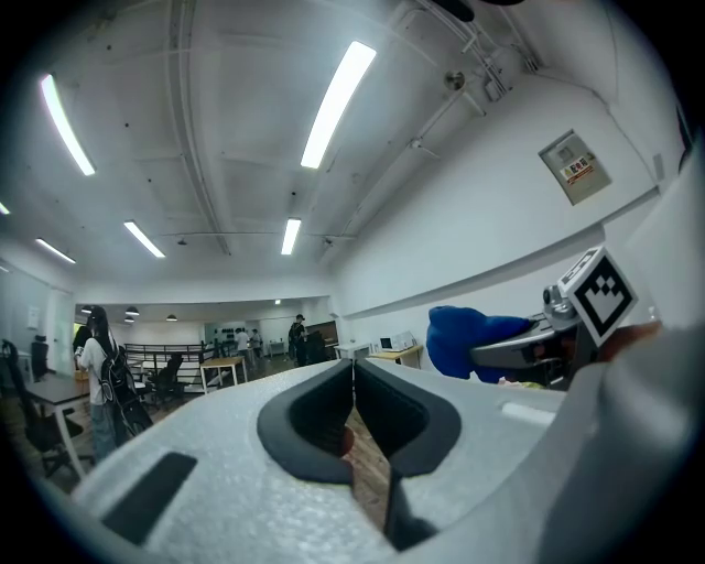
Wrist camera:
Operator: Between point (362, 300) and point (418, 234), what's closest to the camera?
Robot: Point (418, 234).
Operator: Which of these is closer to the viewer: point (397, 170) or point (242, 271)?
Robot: Point (397, 170).
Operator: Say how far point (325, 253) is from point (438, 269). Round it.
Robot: 3.0m.
